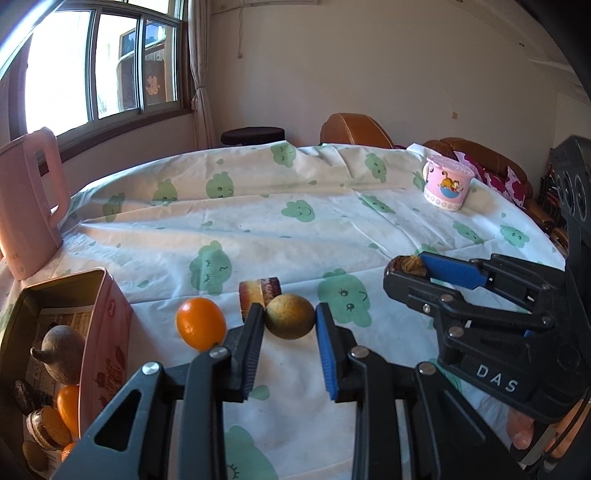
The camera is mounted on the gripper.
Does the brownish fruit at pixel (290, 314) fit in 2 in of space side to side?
Yes
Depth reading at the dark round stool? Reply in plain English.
68.2 in from the camera.
